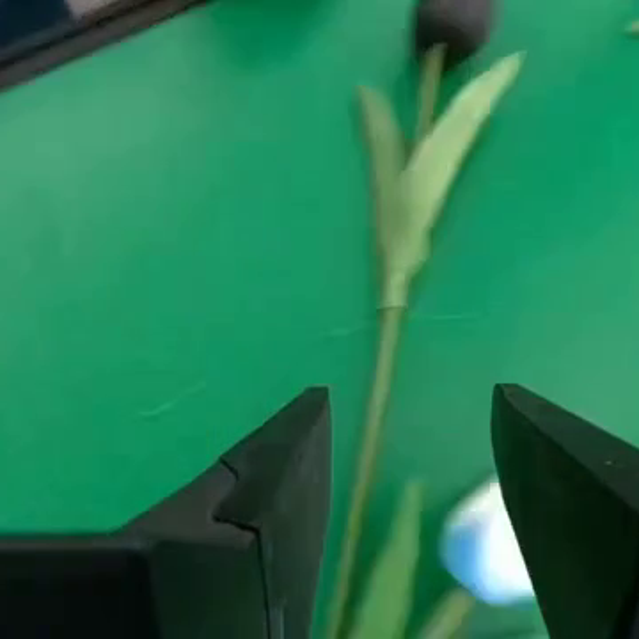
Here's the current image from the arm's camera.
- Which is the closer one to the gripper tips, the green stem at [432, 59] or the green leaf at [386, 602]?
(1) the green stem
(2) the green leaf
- 2
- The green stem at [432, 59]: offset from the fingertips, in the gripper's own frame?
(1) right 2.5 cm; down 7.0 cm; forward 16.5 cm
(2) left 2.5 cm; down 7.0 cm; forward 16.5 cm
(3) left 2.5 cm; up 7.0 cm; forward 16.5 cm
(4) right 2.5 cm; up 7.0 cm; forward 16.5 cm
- 4
